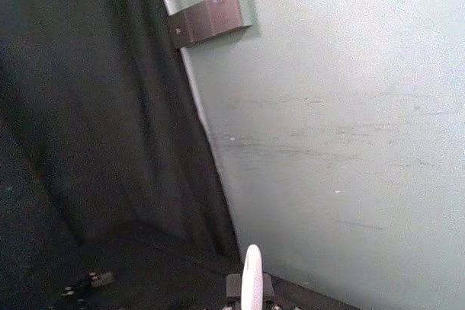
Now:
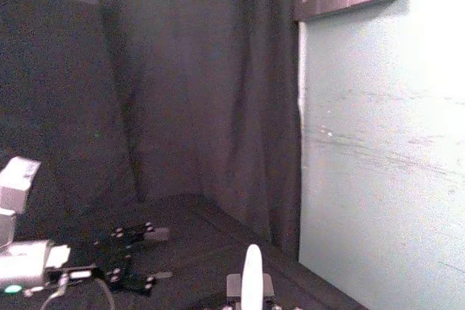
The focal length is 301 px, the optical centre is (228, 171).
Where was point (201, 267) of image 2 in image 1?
[151, 291]
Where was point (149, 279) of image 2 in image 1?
out of view
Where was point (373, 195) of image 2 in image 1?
[278, 181]
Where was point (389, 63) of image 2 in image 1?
[259, 76]
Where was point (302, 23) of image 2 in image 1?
[183, 50]
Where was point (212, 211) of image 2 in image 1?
[150, 234]
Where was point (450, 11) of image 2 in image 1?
[288, 34]
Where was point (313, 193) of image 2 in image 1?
[234, 190]
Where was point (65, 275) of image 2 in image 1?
out of view
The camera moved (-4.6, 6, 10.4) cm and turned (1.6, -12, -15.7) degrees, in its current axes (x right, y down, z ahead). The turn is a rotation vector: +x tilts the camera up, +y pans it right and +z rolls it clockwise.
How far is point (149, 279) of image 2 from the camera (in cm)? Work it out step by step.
Match in image 1: out of view, so can't triangulate
Depth by eye ≈ 37.0 cm
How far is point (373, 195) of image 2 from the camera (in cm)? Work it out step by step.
Match in image 1: (278, 181)
Lens distortion: small
Without the rotation = (278, 181) rotated by (-1.6, 12, 15.7) degrees = (339, 213)
Parallax in x = 339 - 373 = -34 px
Pixels from centre = 339 - 228 = 111 px
Depth = (focal length · move right - pixels from centre · move ahead) / parallax = (301 · (-4.6) - 111 · 10.4) / (-34) = (-1384.6 - 1154.4) / (-34) = -2539 / (-34) = 74.7 cm
